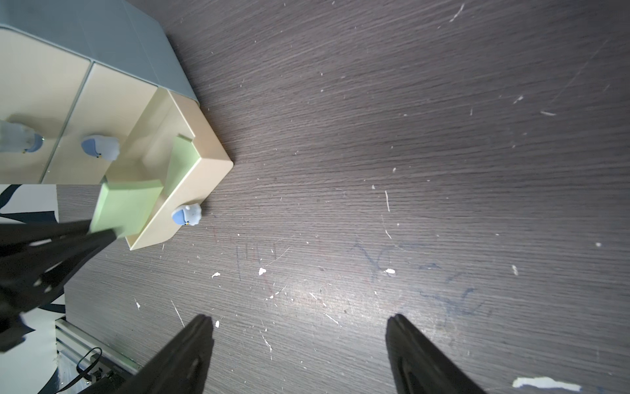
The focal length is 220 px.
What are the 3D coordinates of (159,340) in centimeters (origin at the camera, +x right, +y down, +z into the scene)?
(-23.6, 21.6, 35.9)

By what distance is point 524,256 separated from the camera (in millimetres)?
149

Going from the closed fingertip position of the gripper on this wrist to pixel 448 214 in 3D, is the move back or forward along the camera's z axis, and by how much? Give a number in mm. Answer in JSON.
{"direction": "forward", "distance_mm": 73}

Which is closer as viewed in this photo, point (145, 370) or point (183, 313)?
point (145, 370)

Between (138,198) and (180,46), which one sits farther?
(180,46)

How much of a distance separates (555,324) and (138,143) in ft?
1.45

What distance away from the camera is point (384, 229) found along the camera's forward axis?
0.624 ft

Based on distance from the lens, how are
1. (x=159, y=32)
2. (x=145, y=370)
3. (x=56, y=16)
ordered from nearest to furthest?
1. (x=145, y=370)
2. (x=56, y=16)
3. (x=159, y=32)

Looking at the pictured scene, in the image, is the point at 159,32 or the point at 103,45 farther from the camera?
the point at 159,32

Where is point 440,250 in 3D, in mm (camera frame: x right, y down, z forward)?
(105, 38, 172)

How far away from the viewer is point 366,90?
0.633 ft

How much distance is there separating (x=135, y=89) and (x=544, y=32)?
0.33 meters

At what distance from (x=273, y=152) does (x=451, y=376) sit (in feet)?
0.71

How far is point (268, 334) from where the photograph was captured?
0.839 ft

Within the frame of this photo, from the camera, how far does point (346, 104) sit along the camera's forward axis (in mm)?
201

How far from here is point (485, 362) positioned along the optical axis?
0.16 m

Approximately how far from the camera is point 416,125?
0.18m

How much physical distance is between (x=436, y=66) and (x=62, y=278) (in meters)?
0.37

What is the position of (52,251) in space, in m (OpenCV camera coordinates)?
(-0.218, 0.043, 0.189)

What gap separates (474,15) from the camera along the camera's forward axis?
15.6 cm

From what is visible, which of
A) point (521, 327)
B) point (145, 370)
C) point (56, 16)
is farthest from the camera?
point (56, 16)

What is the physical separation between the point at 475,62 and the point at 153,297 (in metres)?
0.49

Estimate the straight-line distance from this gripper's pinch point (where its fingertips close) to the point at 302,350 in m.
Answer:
0.17

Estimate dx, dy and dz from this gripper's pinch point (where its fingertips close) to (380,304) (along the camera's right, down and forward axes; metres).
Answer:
(0.066, 0.037, 0.100)

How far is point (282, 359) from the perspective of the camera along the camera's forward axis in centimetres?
24.8

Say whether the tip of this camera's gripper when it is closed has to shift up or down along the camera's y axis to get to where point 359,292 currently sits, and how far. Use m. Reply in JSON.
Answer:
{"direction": "down", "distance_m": 0.031}

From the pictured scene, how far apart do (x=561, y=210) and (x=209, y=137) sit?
1.005 ft
